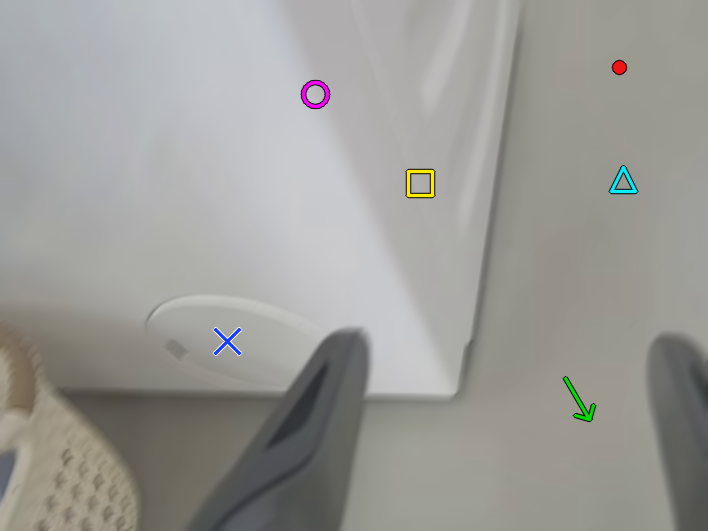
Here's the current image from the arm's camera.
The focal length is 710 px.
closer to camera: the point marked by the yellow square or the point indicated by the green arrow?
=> point marked by the yellow square
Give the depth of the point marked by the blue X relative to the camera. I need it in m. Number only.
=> 0.403
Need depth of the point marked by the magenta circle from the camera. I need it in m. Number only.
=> 0.243
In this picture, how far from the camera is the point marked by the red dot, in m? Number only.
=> 0.555
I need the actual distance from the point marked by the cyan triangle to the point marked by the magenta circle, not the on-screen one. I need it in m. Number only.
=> 0.319
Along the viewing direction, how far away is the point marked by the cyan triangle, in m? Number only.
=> 0.485
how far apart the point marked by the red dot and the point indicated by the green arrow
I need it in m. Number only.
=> 0.314
